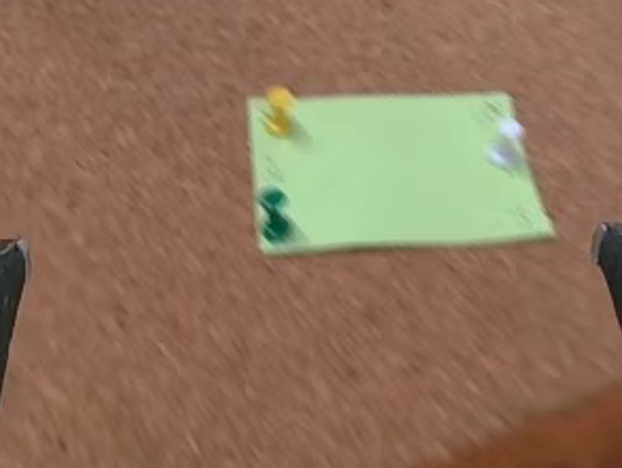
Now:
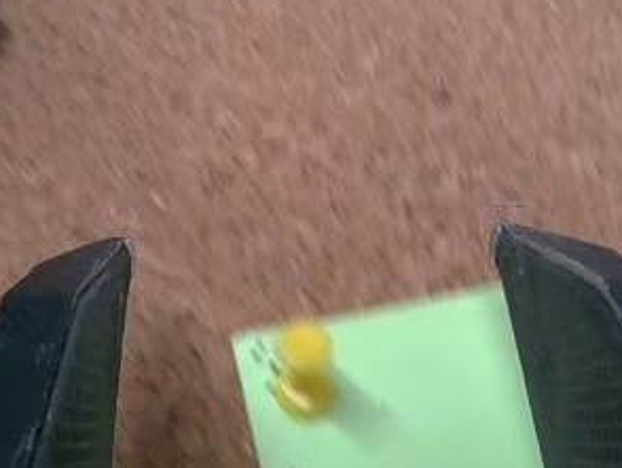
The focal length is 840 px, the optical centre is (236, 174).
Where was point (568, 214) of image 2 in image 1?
[431, 73]
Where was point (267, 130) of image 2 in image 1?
[287, 7]
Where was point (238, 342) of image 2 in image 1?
[249, 100]
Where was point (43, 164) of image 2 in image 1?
[167, 5]
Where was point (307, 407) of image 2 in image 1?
[277, 131]
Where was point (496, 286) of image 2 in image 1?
[382, 98]
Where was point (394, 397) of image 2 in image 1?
[319, 134]
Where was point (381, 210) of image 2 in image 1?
[336, 56]
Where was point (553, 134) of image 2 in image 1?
[439, 34]
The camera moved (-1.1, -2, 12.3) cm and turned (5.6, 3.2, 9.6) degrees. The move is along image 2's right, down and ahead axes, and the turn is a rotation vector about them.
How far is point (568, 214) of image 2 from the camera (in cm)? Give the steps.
Match in image 1: (431, 73)
Lens distortion: small
Corrected for the turn = (431, 73) rotated by (-5.6, -3.2, -9.6) degrees = (369, 129)
Shift in x = 369 - 568 = -199 px
Pixels from centre = 369 - 236 = 133 px
Depth = (focal length * move right - pixels from centre * move ahead) / shift = (840 * (-1.1) - 133 * 12.3) / (-199) = (-924 - 1635.9) / (-199) = -2559.9 / (-199) = 12.9 cm
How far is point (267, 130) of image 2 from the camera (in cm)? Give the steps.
Match in image 1: (287, 7)
Lens distortion: small
Corrected for the turn = (287, 7) rotated by (-5.6, -3.2, -9.6) degrees = (218, 89)
Shift in x = 218 - 267 = -49 px
Pixels from centre = 218 - 236 = -18 px
Depth = (focal length * move right - pixels from centre * move ahead) / shift = (840 * (-1.1) - (-18) * 12.3) / (-49) = (-924 - (-221.4)) / (-49) = -702.6 / (-49) = 14.3 cm
